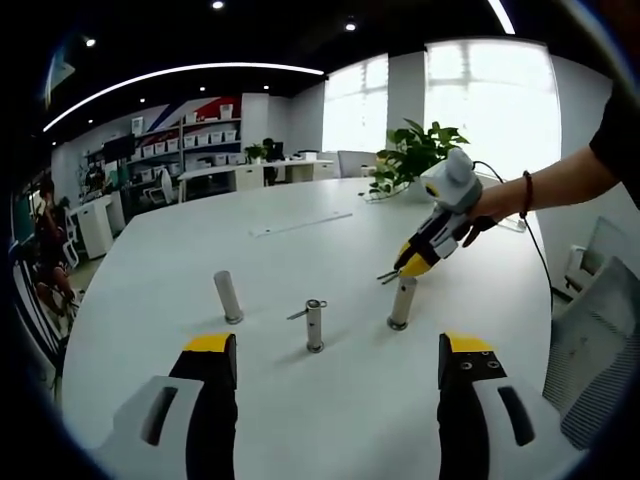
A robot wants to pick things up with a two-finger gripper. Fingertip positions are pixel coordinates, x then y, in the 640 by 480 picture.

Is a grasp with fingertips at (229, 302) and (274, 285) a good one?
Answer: No

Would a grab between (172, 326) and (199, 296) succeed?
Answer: No

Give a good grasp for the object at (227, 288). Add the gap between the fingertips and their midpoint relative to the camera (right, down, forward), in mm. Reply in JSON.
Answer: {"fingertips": [[211, 301], [244, 292]], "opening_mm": 42, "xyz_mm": [-120, 62, 216]}

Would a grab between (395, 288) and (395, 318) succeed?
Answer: Yes

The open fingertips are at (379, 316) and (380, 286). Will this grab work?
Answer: No

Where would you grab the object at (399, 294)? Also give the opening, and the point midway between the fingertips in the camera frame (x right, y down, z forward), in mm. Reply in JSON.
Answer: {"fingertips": [[390, 295], [418, 308]], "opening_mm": 37, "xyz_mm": [80, 66, 223]}

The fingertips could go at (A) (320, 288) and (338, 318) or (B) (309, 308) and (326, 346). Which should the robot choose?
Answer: B

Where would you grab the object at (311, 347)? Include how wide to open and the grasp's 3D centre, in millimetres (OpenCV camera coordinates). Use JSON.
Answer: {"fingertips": [[274, 344], [338, 317]], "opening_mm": 69, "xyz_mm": [-23, 81, 184]}

